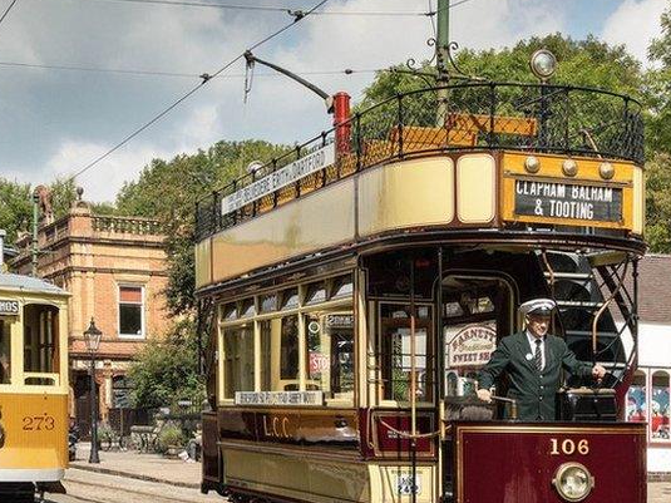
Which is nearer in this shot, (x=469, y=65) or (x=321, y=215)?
(x=321, y=215)

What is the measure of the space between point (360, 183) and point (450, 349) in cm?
178

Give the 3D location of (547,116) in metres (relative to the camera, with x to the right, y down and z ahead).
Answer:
(1.75, -1.12, 12.40)

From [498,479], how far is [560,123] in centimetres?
310

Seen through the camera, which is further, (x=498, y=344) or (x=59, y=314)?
(x=59, y=314)

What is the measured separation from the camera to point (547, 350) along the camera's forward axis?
38.4 ft

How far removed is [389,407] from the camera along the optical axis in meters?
12.6

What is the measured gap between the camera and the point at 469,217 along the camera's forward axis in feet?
38.6

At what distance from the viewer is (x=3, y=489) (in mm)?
18775

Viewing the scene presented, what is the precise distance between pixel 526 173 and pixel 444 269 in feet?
4.63

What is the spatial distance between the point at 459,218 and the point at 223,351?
18.4 feet

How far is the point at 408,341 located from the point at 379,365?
339mm

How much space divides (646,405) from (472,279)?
18209 millimetres

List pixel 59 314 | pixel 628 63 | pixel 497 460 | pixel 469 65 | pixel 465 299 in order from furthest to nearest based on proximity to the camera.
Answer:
pixel 628 63 > pixel 469 65 > pixel 59 314 > pixel 465 299 > pixel 497 460

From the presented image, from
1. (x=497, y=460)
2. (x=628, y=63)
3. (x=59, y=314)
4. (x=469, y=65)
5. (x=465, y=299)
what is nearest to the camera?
(x=497, y=460)

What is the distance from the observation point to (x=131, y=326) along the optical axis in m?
57.1

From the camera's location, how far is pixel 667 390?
30.8m

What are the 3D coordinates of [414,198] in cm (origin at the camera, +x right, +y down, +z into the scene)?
(63, -42, 1202)

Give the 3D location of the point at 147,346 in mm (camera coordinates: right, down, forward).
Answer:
(-6146, 3113, 48534)

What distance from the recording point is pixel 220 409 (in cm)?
1685

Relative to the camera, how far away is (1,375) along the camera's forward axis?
18.4 metres

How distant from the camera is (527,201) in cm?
1183
